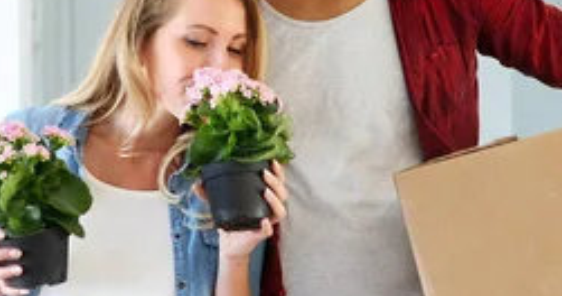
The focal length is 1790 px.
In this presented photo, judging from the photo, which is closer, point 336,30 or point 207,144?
point 207,144

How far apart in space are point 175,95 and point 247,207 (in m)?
0.22

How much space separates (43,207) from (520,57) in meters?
0.77

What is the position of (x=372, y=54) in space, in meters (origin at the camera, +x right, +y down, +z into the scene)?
(0.12, -0.12, 2.28)

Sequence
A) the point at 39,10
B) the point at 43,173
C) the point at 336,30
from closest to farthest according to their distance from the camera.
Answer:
the point at 43,173 < the point at 336,30 < the point at 39,10

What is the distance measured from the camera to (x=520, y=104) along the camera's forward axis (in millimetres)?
3638

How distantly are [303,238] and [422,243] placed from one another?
0.17 meters

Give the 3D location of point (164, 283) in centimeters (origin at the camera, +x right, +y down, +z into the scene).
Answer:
(-13, 15, 201)

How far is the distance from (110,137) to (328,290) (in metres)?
0.34

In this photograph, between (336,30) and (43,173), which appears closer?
(43,173)

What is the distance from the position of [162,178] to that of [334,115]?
0.31 meters

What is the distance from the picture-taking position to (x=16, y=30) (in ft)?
10.8

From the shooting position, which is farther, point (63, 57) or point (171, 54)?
point (63, 57)

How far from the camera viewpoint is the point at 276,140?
1.94 metres

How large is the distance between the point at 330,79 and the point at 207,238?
0.34m

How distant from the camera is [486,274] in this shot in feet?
6.97

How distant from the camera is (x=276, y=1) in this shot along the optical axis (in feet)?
7.54

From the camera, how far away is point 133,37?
2.10 metres

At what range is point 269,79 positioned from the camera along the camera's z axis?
2284mm

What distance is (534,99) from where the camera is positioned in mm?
3627

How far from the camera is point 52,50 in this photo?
3.60m

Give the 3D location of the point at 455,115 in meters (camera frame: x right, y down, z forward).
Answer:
(0.22, -0.04, 2.29)

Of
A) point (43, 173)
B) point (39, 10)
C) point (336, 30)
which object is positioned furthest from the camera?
point (39, 10)
